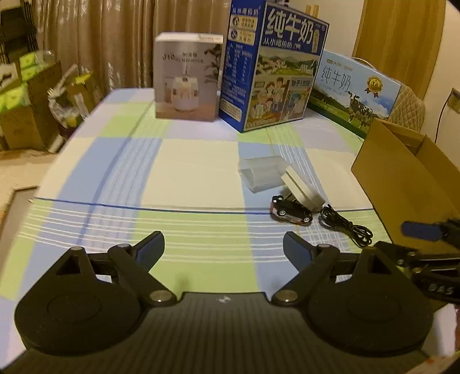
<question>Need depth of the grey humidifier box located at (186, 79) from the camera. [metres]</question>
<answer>0.386 metres</answer>
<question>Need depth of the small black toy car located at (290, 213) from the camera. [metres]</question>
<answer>0.272 metres</answer>
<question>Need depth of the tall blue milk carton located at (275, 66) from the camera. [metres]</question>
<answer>0.366 metres</answer>
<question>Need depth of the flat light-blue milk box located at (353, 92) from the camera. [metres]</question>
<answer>0.479 metres</answer>
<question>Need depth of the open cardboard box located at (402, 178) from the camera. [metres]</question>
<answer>0.248 metres</answer>
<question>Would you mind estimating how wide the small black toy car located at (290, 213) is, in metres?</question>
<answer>0.031 metres</answer>
